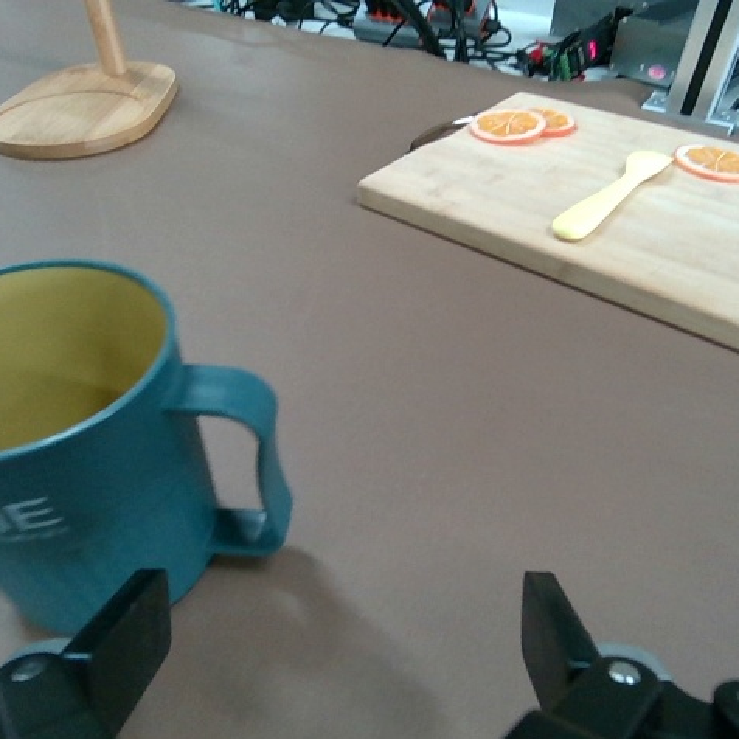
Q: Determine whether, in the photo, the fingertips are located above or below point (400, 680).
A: Above.
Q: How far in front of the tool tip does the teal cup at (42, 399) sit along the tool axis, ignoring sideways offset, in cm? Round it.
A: Roughly 5 cm.
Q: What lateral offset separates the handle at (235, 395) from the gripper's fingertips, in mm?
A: 30 mm to the left.
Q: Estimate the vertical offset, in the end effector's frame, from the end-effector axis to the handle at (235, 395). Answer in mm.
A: 58 mm up.
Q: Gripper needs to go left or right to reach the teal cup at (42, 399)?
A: Left.
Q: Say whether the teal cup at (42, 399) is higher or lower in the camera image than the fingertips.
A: Higher.
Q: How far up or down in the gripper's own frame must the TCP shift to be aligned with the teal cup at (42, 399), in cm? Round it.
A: 5 cm up.
